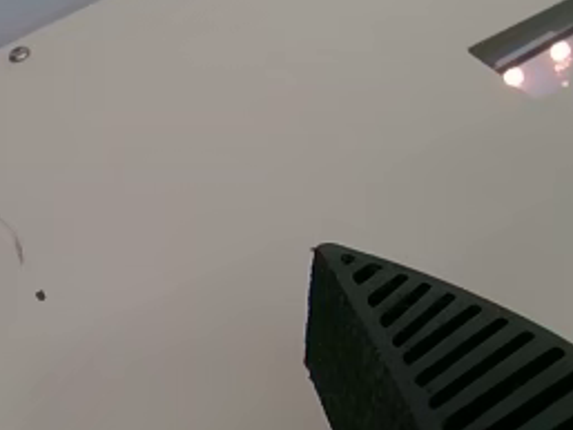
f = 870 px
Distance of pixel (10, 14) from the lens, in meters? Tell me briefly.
The camera sees pixel (10, 14) at a depth of 0.576 m.

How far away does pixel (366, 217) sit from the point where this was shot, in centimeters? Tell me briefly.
Measured from the camera, pixel (366, 217) is 38.0 cm away.

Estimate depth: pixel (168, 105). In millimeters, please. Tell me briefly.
From the lens, pixel (168, 105) is about 461 mm away.

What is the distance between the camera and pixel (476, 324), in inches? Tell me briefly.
Pixel (476, 324) lies at roughly 4.4 in from the camera.

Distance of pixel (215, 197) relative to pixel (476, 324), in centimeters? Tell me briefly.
The 3D distance between pixel (476, 324) and pixel (215, 197) comes to 29.9 cm.

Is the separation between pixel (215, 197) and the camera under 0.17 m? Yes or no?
No.

